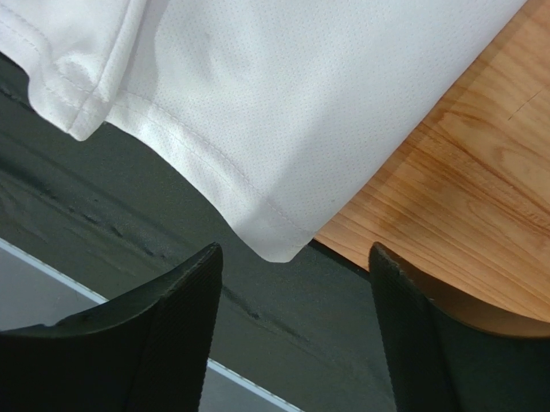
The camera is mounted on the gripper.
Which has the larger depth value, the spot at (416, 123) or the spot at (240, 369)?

spot at (240, 369)

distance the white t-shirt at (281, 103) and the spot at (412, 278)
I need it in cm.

7.6

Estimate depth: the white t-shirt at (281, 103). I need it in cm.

13.4

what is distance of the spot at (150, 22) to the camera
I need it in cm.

13.7

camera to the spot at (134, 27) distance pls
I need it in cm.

13.8

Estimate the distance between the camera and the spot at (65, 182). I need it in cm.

19.4

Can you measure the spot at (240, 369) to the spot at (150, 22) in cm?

19.3

